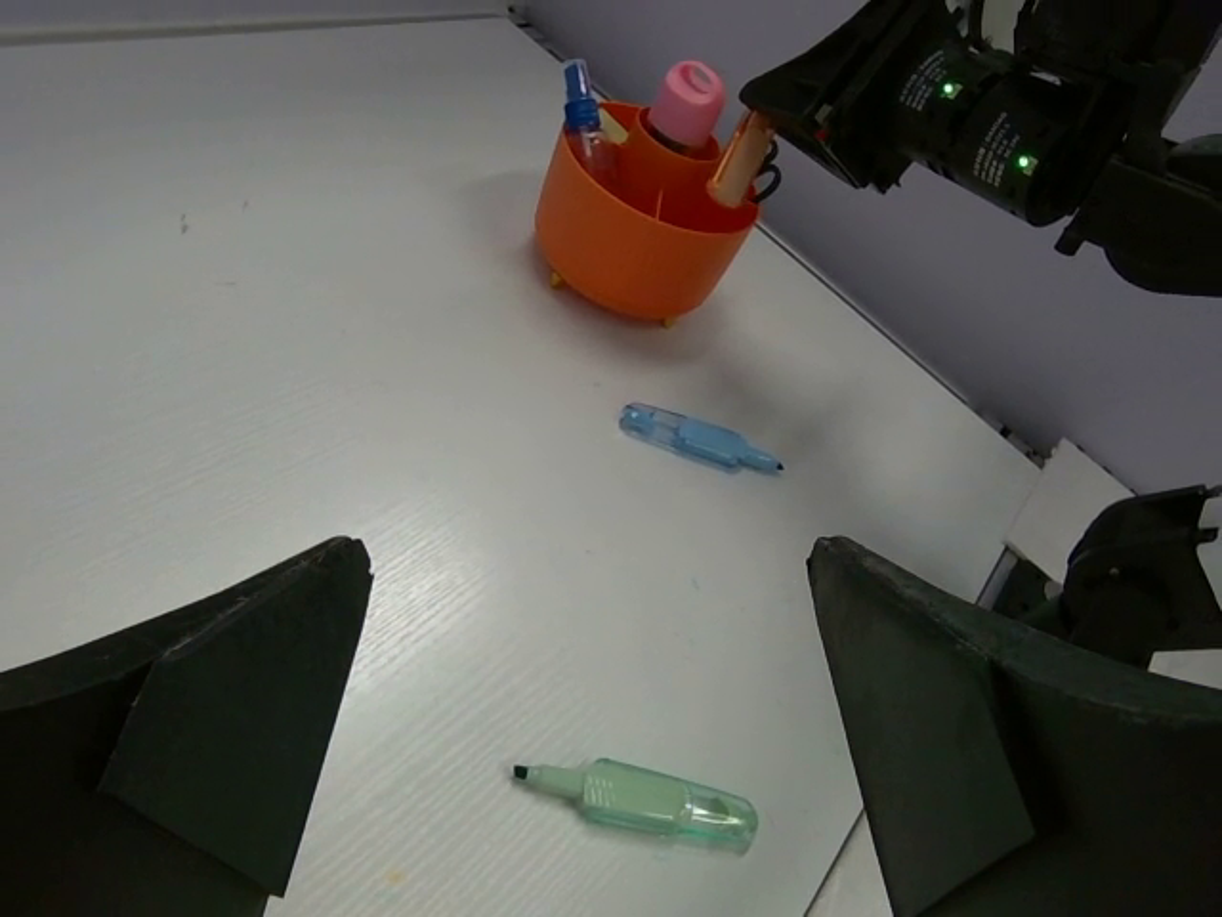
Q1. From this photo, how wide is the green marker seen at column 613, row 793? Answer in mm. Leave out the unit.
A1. 25

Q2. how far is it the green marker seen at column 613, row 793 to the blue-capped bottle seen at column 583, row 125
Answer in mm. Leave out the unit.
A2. 393

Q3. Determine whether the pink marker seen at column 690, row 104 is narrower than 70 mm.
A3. yep

